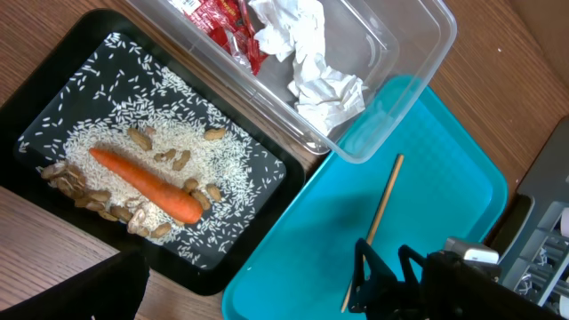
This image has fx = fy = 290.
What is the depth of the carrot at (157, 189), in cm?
30.0
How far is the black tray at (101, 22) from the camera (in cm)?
29.6
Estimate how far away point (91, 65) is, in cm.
29.2
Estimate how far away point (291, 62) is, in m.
0.338
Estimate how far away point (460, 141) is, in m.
0.438
